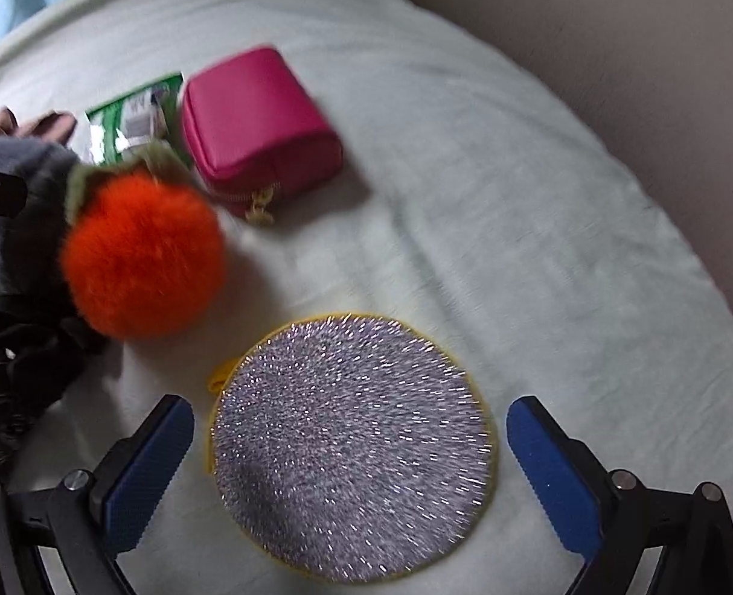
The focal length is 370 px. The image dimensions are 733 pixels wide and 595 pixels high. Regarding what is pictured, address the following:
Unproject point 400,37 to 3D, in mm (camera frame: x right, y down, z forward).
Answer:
(31, -219, 255)

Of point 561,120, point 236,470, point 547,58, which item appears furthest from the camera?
point 547,58

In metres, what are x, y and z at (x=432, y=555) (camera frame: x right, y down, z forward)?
(0.027, 0.101, 0.118)

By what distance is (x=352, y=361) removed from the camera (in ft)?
0.474

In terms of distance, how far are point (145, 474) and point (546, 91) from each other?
0.334m

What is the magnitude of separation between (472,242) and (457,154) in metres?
0.061

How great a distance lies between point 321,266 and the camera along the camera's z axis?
170 millimetres

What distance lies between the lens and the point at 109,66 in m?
0.238

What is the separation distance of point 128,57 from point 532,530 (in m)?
0.460

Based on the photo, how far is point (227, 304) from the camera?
16.0cm

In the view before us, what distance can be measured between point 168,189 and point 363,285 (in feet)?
0.307

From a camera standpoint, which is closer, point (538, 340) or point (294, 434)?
point (294, 434)

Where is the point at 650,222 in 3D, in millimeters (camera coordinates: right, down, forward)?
(201, -51, 200)

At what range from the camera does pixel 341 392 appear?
0.456 feet

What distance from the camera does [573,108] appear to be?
15.07 inches

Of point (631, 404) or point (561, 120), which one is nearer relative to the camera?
point (631, 404)

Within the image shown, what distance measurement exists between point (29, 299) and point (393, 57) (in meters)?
0.283

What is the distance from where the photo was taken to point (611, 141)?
1.177ft

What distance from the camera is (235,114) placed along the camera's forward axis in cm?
15.9

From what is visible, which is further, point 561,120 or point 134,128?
point 561,120

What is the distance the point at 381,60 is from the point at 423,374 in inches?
9.06

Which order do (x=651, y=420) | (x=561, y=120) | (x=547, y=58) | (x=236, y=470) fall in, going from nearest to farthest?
(x=236, y=470)
(x=651, y=420)
(x=561, y=120)
(x=547, y=58)

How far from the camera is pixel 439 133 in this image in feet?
0.686
